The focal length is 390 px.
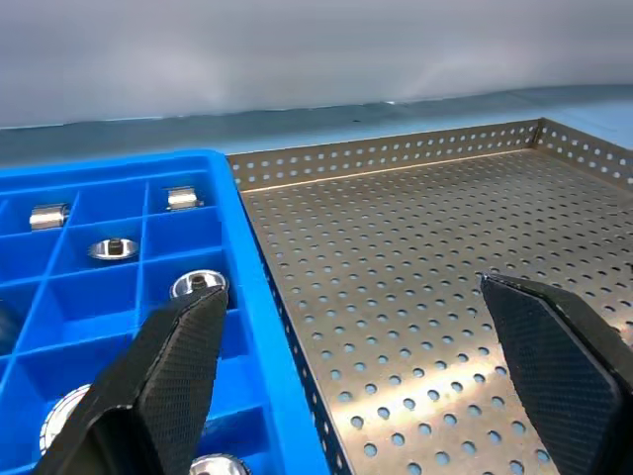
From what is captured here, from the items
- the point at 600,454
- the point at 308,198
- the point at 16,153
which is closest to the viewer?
the point at 600,454

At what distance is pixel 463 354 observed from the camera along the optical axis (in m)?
0.234

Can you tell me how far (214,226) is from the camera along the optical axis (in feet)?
0.921

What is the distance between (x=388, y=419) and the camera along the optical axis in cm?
19.8

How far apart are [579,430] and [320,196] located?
32.7 cm

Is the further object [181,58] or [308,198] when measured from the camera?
[181,58]

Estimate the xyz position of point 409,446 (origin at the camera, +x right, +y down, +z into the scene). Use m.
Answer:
(0.045, 0.099, 0.187)

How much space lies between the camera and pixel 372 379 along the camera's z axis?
0.217 meters

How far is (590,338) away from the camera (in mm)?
67

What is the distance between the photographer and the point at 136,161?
11.51 inches

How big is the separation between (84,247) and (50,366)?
0.097 meters

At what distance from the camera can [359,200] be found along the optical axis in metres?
0.380

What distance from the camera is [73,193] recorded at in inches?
11.00

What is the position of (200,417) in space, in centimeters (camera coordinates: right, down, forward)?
(-2.4, 3.7, 8.1)

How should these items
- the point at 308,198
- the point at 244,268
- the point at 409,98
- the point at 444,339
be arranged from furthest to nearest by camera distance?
1. the point at 409,98
2. the point at 308,198
3. the point at 444,339
4. the point at 244,268

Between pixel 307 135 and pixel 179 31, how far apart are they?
200mm

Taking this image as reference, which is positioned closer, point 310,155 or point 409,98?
point 310,155

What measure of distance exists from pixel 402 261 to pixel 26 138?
18.59 inches

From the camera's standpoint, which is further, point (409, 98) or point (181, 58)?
point (409, 98)

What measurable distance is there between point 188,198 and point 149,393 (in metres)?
0.246

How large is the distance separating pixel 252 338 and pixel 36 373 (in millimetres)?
106

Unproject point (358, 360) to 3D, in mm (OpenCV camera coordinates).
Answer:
(24, 70, 227)

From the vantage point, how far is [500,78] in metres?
0.652
